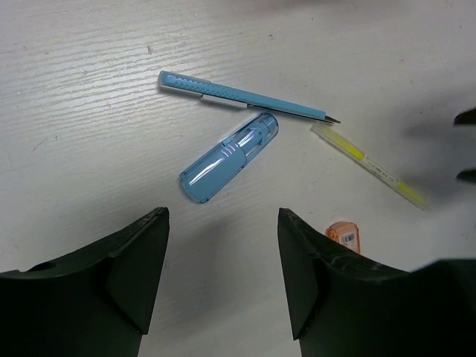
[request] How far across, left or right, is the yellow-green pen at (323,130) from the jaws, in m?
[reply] Right: 0.080 m.
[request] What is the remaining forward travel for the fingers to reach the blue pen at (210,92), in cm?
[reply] 8.8 cm.
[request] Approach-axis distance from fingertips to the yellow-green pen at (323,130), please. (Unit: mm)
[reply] 104 mm.
